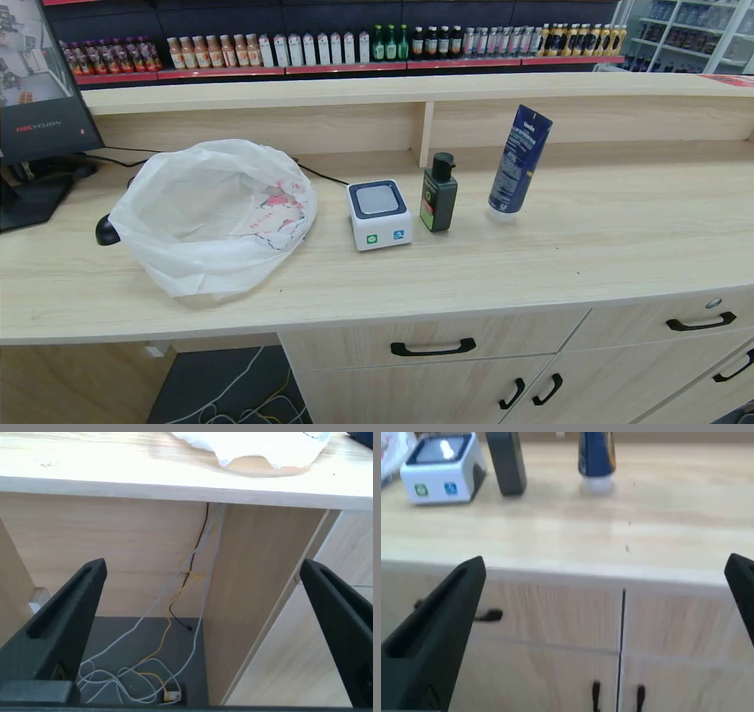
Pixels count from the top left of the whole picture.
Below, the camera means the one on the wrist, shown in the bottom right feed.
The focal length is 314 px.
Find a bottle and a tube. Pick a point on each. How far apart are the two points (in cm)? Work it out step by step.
Bottle: at (505, 460), depth ≈ 44.2 cm
Tube: at (596, 445), depth ≈ 40.9 cm
Gap across the image ≈ 12.6 cm
Depth gap = 44.2 − 40.9 = 3.3 cm
Total distance = √(gap across the image² + depth gap²) = √(12.6² + 3.3²) = 13.0 cm
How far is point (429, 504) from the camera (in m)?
0.483
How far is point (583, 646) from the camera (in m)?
0.464
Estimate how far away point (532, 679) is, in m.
0.587
